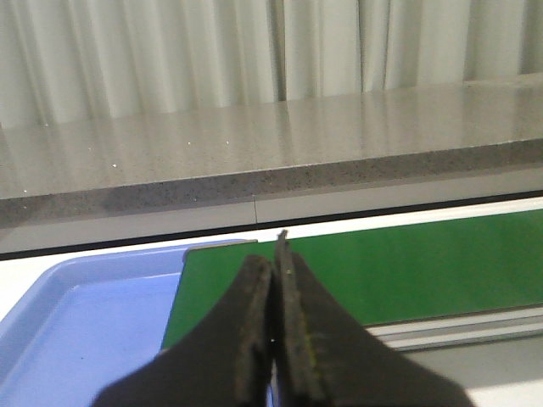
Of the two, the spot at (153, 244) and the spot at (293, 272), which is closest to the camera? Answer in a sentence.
Between the spot at (153, 244) and the spot at (293, 272), the lens is nearest to the spot at (293, 272).

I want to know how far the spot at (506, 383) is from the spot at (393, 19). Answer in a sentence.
Between the spot at (506, 383) and the spot at (393, 19), the distance is 96.8 cm.

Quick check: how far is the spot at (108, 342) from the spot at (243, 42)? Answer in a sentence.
The distance of the spot at (108, 342) from the spot at (243, 42) is about 85.0 cm.

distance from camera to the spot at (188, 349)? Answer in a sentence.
Measured from the camera, the spot at (188, 349) is 7.1 cm away.

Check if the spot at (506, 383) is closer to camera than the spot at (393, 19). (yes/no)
Yes.

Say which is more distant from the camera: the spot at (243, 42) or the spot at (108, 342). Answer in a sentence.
For the spot at (243, 42) versus the spot at (108, 342), the deeper object is the spot at (243, 42).

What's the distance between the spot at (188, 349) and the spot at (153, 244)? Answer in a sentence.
The 3D distance between the spot at (188, 349) and the spot at (153, 244) comes to 56.4 cm.

